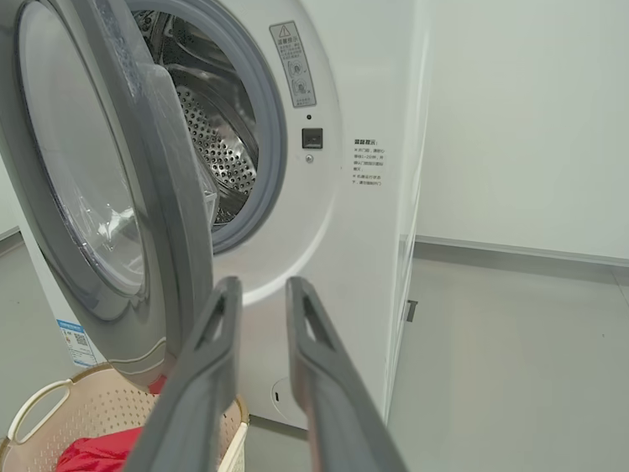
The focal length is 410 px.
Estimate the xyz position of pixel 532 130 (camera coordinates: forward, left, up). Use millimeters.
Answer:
(928, -431, 208)

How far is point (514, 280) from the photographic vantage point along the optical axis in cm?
106.8

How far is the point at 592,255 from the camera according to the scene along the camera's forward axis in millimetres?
1005

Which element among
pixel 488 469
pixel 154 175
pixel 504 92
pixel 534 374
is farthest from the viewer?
pixel 504 92

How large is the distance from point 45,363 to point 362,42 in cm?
84.4

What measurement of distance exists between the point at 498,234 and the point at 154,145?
3.139 ft

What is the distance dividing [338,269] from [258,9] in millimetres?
279

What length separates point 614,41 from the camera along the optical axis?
2.727ft

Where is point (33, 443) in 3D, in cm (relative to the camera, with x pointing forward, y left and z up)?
(46.5, 37.3, -27.5)

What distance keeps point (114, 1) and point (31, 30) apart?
277mm

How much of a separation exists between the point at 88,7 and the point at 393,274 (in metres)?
0.370

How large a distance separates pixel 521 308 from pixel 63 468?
931 millimetres

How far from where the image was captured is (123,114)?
9.01 inches

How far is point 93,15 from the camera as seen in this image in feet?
0.725

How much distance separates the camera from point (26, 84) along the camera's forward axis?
468mm

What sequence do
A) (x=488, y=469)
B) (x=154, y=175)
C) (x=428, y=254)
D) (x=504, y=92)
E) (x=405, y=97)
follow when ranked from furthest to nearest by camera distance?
1. (x=428, y=254)
2. (x=504, y=92)
3. (x=488, y=469)
4. (x=405, y=97)
5. (x=154, y=175)

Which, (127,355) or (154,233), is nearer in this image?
(154,233)

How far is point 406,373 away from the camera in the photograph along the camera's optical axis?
770 millimetres

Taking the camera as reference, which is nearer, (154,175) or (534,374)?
(154,175)

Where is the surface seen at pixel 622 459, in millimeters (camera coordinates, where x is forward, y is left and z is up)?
(605, -436, -317)

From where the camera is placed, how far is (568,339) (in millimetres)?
859

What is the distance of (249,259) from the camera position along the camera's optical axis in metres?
0.531

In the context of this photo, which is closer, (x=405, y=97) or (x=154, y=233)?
(x=154, y=233)
